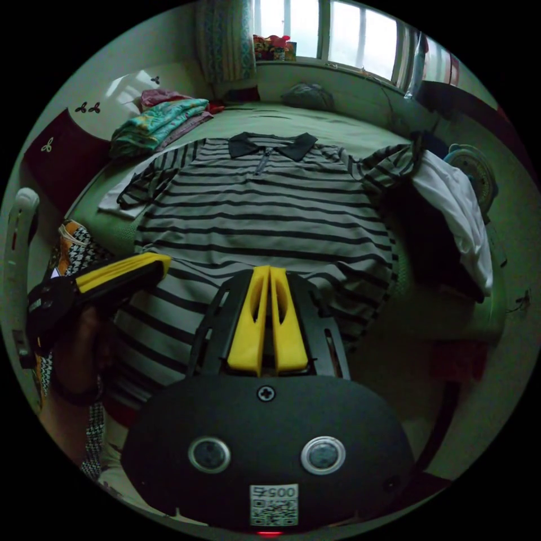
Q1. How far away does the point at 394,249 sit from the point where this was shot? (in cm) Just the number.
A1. 21.1

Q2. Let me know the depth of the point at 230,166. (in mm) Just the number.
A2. 313

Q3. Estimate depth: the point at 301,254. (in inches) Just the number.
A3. 8.6

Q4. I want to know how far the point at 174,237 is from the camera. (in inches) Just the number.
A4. 9.8

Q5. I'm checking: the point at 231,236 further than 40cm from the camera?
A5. No.

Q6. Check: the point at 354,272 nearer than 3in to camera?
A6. No.

